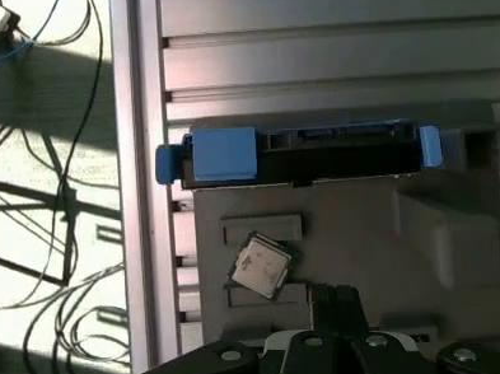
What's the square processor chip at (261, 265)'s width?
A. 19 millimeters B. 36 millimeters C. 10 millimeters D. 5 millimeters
B.
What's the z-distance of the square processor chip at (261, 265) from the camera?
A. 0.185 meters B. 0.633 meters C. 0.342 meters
C.
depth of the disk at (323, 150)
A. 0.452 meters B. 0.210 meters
B.
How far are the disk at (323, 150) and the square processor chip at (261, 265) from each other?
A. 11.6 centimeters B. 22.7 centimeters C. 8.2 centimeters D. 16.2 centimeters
D.
